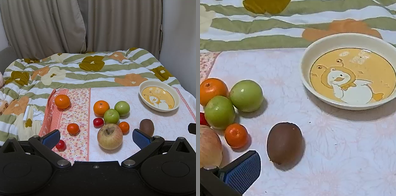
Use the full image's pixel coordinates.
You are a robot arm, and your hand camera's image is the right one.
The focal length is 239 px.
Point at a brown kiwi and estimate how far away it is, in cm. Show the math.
Pixel: (285, 144)
Edges: (266, 145), (304, 145)
Apparent size = 304 − 266 = 38 px
Real size ≈ 5.5 cm
Distance from the camera = focal length × real size ÷ apparent size = 239 × 5.5 ÷ 38 = 34.6 cm
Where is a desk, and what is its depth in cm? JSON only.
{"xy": [363, 156], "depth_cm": 34.4}
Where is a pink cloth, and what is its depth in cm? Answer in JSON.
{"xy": [347, 156], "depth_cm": 34.5}
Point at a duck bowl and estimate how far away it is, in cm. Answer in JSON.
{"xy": [356, 72], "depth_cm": 45.7}
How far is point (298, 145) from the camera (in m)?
0.330
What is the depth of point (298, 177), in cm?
31.9
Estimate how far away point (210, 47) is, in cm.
84.3
